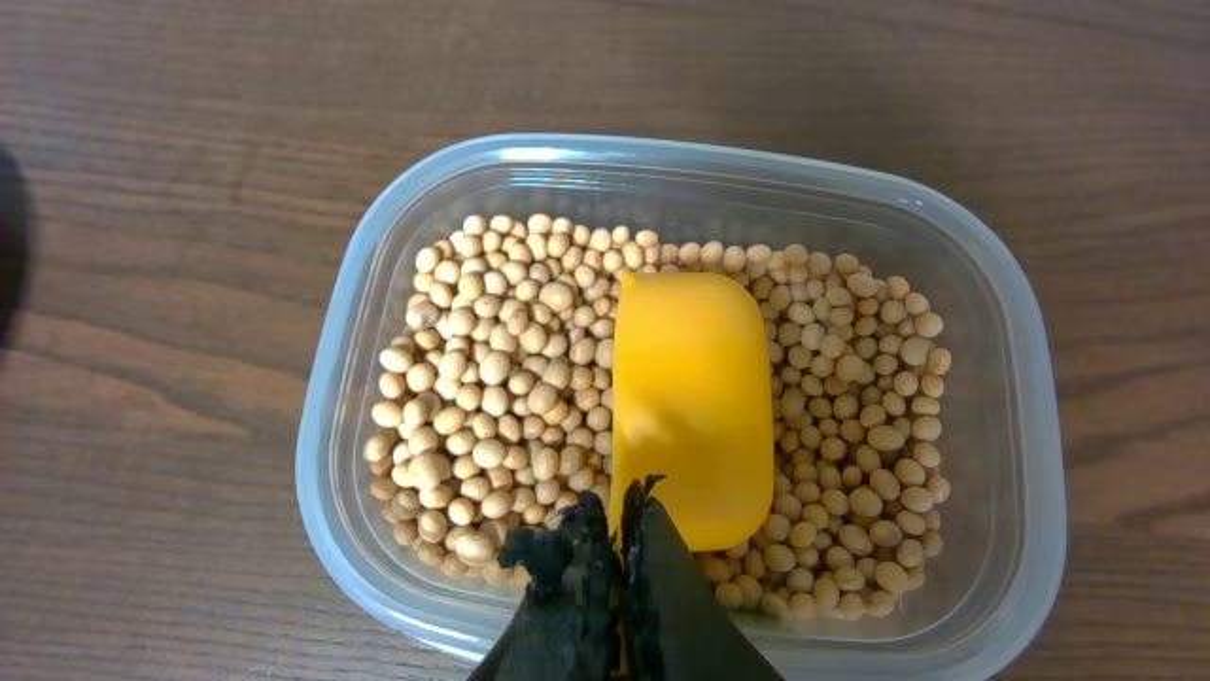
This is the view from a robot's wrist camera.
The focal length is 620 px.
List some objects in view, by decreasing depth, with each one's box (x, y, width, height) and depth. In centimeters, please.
1. beige soybean: [698, 554, 34, 31], 14.5 cm
2. beige soybean: [894, 539, 31, 29], 14.1 cm
3. beige soybean: [875, 562, 34, 32], 14.0 cm
4. beige soybean: [418, 509, 30, 34], 13.6 cm
5. beige soybean: [454, 532, 41, 34], 13.5 cm
6. yellow plastic block: [609, 272, 164, 278], 12.7 cm
7. clear plastic container: [297, 134, 769, 547], 12.4 cm

